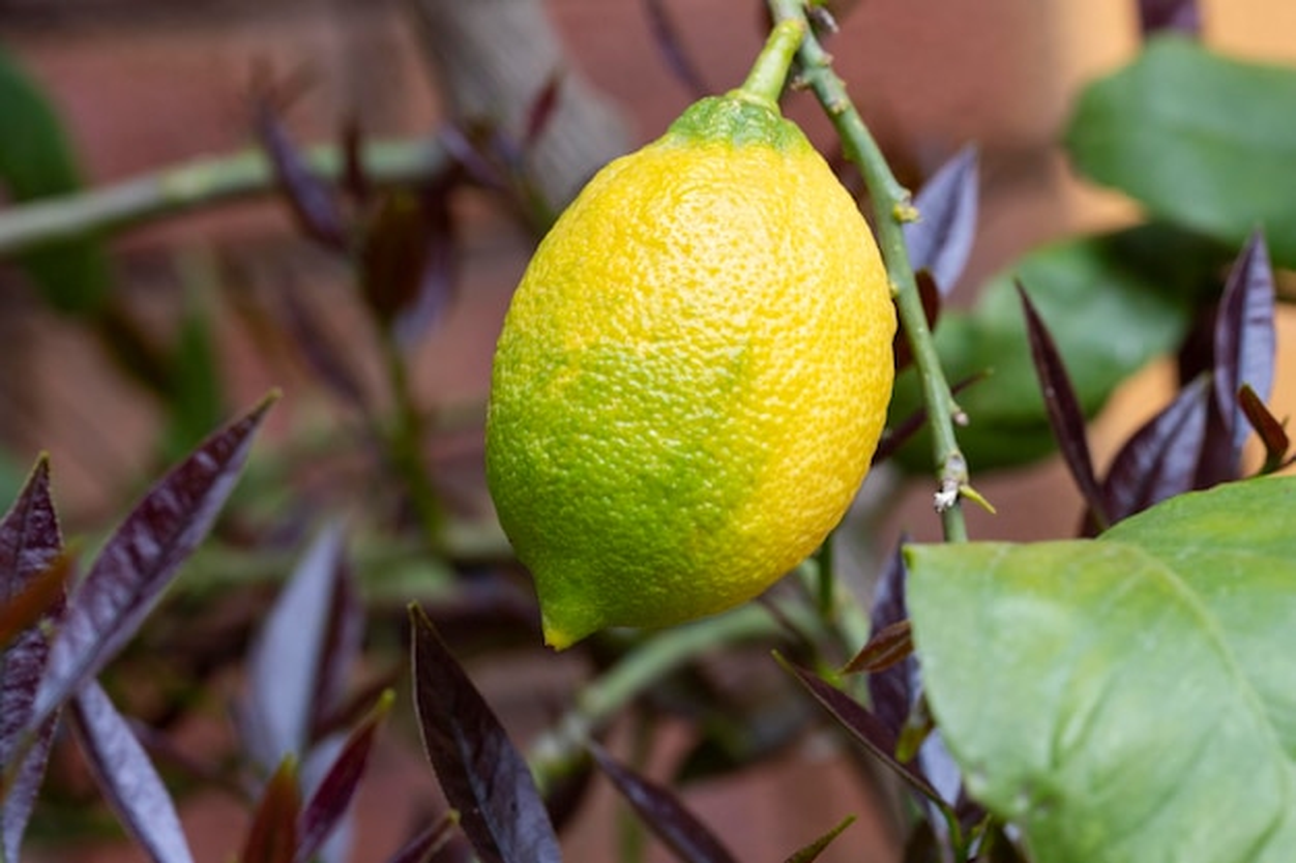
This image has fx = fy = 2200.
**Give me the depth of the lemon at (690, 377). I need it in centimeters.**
27.7 cm

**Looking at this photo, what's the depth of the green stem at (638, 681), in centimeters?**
47.7 cm

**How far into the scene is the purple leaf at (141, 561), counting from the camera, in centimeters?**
31.5 cm

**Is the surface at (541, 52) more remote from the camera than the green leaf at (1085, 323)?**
yep

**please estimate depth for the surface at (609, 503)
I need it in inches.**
11.0 in

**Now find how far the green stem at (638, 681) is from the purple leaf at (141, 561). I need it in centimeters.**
18.0 cm

